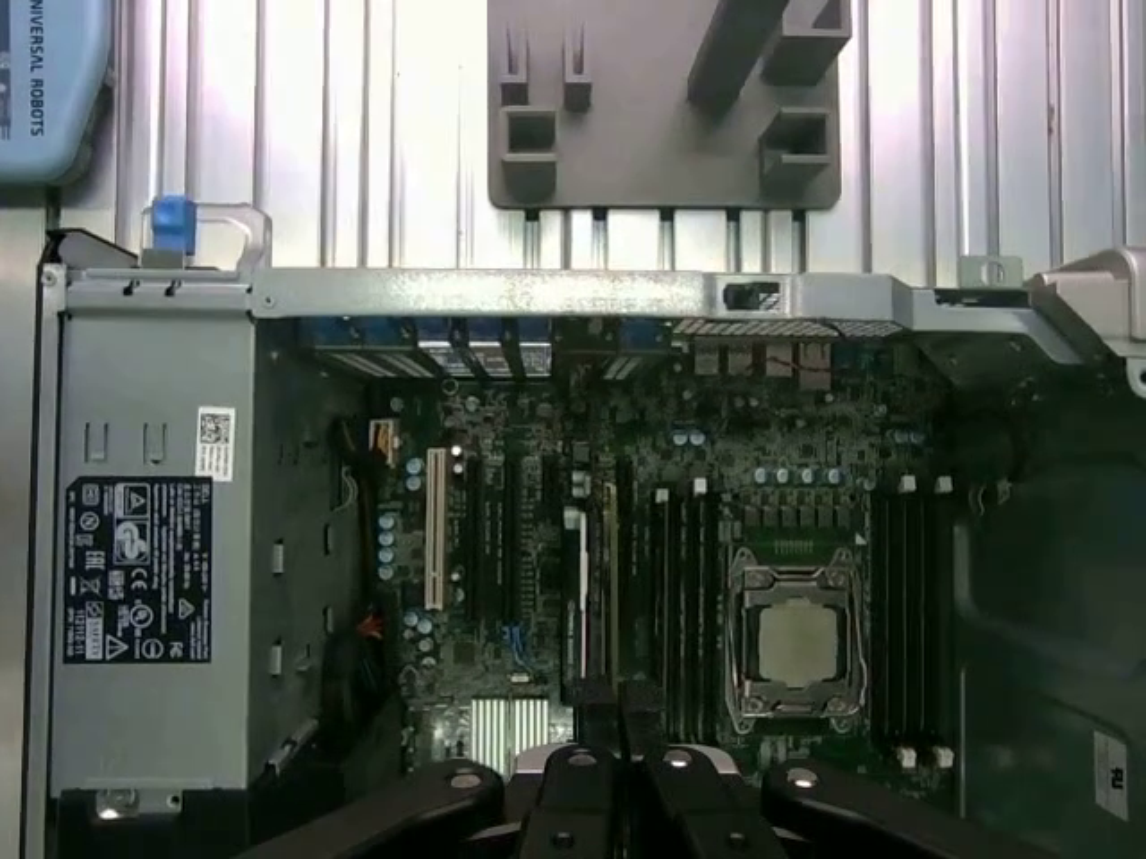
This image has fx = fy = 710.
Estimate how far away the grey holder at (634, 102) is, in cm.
41.8
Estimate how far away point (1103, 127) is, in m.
0.430
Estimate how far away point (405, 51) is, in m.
0.418
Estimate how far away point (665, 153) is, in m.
0.414
